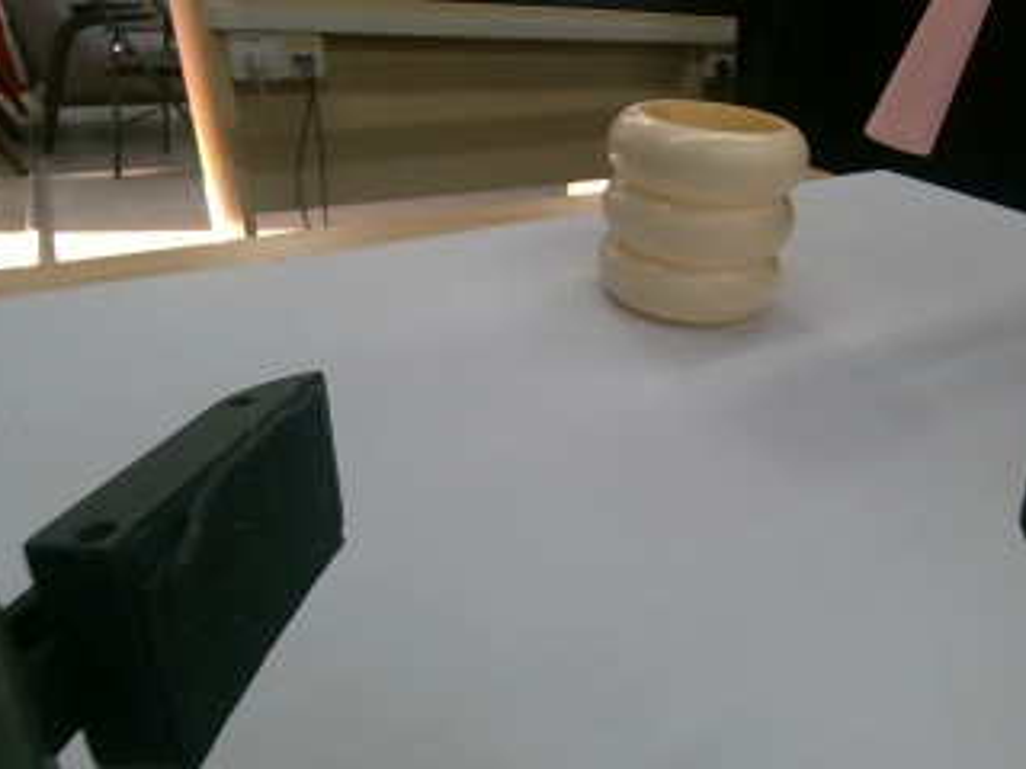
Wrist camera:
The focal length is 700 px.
- object width the cup at 703,209 (cm): 9.8
